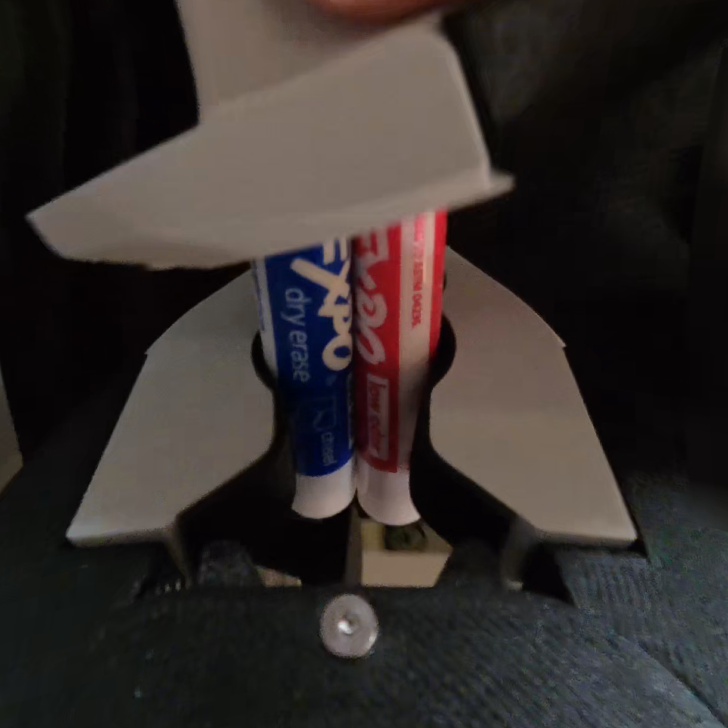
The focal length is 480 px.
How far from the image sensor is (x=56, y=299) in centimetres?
21.9

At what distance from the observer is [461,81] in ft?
0.12

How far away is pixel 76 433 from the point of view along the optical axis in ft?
0.26

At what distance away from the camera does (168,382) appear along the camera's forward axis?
0.284 feet

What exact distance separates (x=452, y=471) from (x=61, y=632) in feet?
0.17

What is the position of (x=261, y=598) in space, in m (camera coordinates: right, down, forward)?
(-0.011, 0.025, 0.056)

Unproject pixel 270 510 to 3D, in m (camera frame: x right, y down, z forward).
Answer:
(-0.015, 0.021, 0.078)

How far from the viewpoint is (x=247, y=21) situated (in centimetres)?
4.0

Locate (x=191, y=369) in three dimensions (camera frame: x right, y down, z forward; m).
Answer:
(-0.032, 0.000, 0.089)

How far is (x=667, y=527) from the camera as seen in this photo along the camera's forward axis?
0.223ft

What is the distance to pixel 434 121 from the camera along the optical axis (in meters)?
0.04

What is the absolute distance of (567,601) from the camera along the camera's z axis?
0.06 m

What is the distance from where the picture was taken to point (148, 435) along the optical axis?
0.08 metres
